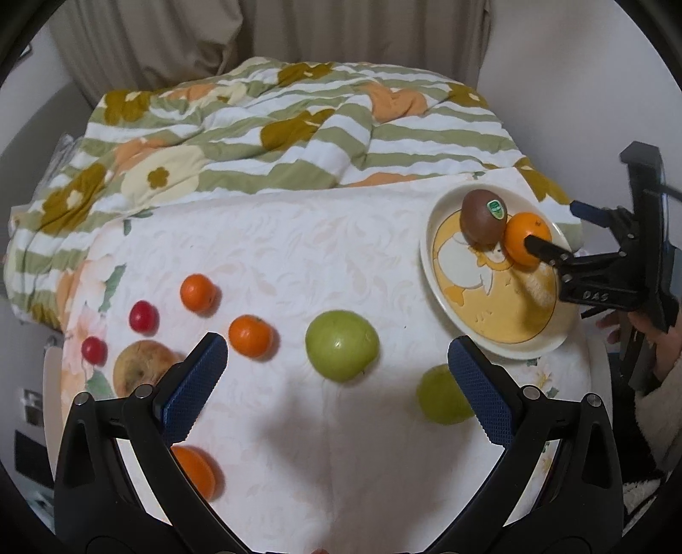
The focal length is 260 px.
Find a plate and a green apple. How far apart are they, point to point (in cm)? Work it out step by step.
Plate: pixel (549, 340), depth ≈ 17.9 cm
Green apple: pixel (342, 350), depth ≈ 16.8 cm
Gap across the image ≈ 19.4 cm
Depth gap = 17.9 - 16.8 = 1.1 cm
Total distance = √(gap across the image² + depth gap²) = √(19.4² + 1.1²) = 19.4 cm
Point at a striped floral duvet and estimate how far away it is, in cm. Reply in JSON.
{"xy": [277, 128], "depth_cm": 60.1}
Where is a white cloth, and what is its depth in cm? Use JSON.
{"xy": [277, 239], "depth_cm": 26.4}
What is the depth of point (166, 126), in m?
0.653
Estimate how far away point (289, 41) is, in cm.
89.9
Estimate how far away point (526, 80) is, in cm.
61.8
